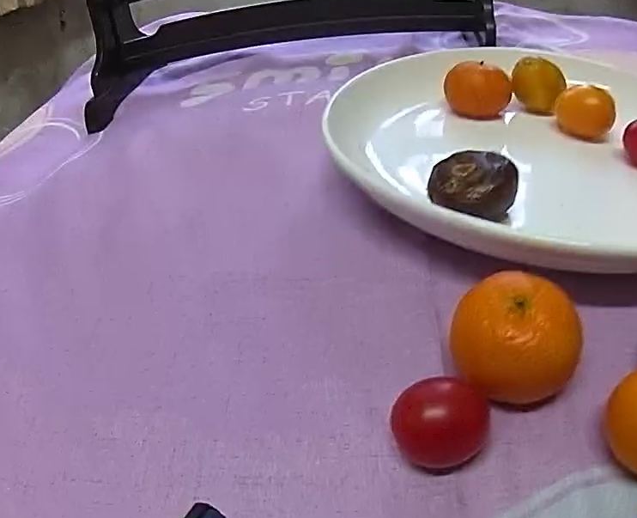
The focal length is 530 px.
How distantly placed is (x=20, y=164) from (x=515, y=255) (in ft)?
1.309

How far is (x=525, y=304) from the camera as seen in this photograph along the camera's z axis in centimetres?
15.7

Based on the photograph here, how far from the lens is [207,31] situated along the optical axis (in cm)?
46.3

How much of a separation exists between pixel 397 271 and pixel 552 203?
9.1 centimetres

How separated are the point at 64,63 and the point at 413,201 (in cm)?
120.9

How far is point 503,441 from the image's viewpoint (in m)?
0.158

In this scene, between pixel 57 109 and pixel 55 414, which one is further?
pixel 57 109

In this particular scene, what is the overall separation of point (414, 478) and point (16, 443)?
0.545 ft

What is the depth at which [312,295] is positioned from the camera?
0.225 meters

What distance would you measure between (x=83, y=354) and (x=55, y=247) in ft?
0.332

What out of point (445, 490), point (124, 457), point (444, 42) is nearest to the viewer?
point (445, 490)

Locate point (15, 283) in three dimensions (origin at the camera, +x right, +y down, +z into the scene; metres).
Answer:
(-0.178, 0.005, 0.273)

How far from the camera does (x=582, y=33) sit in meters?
0.456

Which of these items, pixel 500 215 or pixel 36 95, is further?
pixel 36 95

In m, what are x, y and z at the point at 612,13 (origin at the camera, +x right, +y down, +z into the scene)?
(0.576, -0.560, 0.916)

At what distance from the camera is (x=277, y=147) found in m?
0.331

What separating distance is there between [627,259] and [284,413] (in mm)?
140

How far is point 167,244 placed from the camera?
27.2 cm

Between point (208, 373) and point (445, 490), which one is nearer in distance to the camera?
point (445, 490)

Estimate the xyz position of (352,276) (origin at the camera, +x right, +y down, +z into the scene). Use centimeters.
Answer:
(1.5, 0.7, 23.0)

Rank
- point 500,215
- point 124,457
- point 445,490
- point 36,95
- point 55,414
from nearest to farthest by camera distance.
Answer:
point 445,490 → point 124,457 → point 55,414 → point 500,215 → point 36,95

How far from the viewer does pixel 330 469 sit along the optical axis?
6.36 inches

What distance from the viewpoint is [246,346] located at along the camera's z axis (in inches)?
8.22
